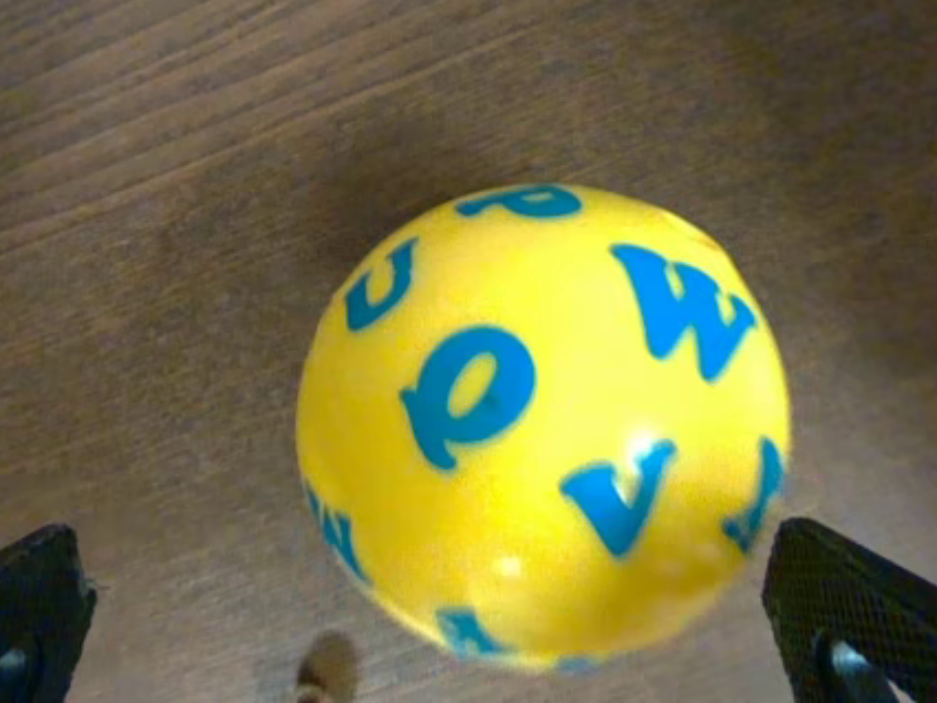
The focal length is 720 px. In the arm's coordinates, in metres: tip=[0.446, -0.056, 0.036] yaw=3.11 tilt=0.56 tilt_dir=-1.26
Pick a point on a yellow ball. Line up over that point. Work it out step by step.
Yellow ball: pixel (543, 441)
Where the gripper would land: (428, 561)
Offset right in the picture ≈ 0.016 m
Offset up in the picture ≈ 0.019 m
Picture right, in the arm's axes = (cos(yaw), sin(yaw)) = (cos(3.11), sin(3.11)) = (-1.000, 0.032)
Picture up, in the arm's axes = (-sin(yaw), cos(yaw)) = (-0.032, -1.000)
Move = offset right × picture right + offset up × picture up = 0.016 × (-1.000, 0.032) + 0.019 × (-0.032, -1.000) = (-0.017, -0.018) m
Target = tip + move = (0.446, -0.056) + (-0.017, -0.018) = (0.429, -0.074) m
Length of the move = √((-0.017)² + (-0.018)²) = 0.025 m
Already lined up (within 0.02 m)? 0.025 ≥ 0.02, so no
